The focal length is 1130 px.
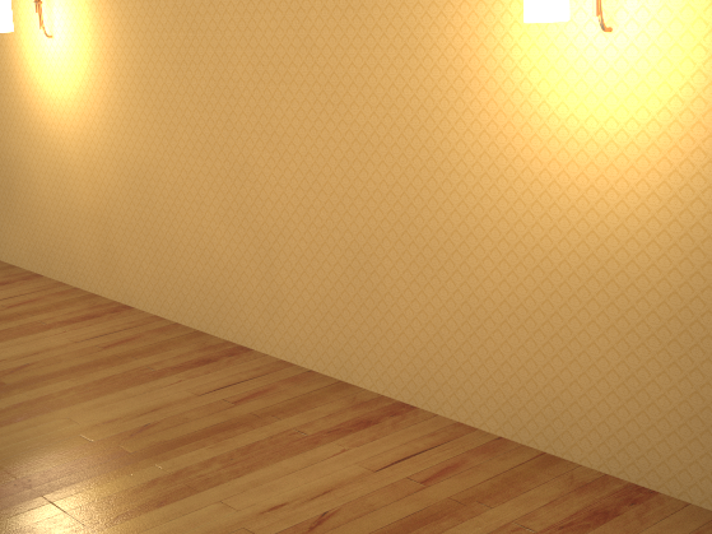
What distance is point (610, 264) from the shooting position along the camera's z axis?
10.6 feet

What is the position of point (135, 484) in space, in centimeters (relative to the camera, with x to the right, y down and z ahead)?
(-67, 66, 342)

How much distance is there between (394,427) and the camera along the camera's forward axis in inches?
150

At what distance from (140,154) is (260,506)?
2.22 metres

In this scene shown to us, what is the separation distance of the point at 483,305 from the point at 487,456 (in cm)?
47

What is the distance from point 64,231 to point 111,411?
193 centimetres

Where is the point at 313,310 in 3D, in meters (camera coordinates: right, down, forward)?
(-0.16, 0.16, 4.29)

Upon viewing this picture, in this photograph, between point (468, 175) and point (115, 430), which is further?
point (115, 430)

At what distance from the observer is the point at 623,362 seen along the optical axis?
129 inches

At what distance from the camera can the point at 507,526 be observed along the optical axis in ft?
10.2

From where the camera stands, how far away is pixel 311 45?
3.99 m

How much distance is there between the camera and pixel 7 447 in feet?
12.2

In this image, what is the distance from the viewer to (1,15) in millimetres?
5167

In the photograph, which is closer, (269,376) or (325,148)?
(325,148)

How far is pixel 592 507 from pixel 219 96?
2.19 m

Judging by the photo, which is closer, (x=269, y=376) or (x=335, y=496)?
(x=335, y=496)

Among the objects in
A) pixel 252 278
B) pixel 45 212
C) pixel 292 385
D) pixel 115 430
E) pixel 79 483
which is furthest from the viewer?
pixel 45 212

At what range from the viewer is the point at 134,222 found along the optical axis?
5165 mm

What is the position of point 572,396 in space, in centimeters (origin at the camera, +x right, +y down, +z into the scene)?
(64, 38, 345)

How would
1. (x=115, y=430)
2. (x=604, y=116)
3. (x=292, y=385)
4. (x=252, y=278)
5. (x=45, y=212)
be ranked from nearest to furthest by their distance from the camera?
(x=604, y=116), (x=115, y=430), (x=292, y=385), (x=252, y=278), (x=45, y=212)

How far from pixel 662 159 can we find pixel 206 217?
2.19 metres

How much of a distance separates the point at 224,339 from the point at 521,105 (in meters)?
1.94

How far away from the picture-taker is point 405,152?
375 cm
